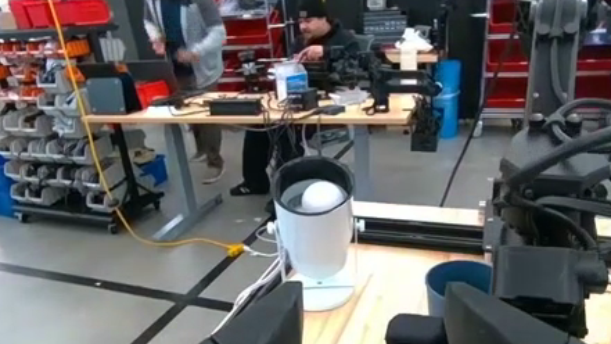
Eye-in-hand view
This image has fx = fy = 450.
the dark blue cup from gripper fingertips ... 40.4 centimeters
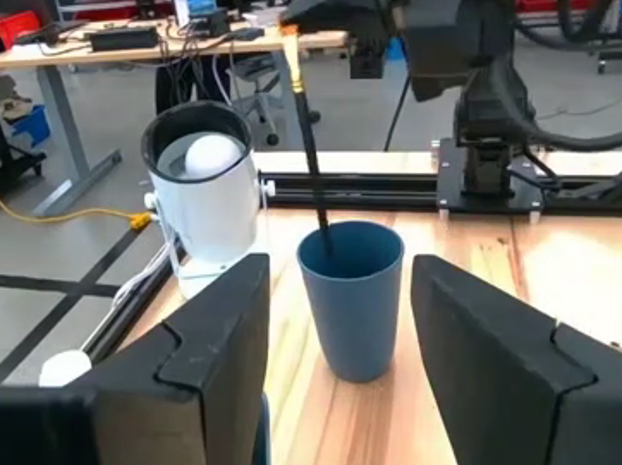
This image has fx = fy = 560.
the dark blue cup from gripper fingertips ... 30.3 centimeters
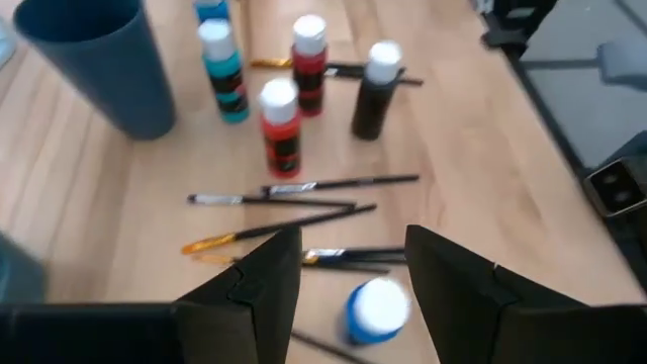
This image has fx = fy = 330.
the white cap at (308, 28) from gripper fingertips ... 22.5 centimeters
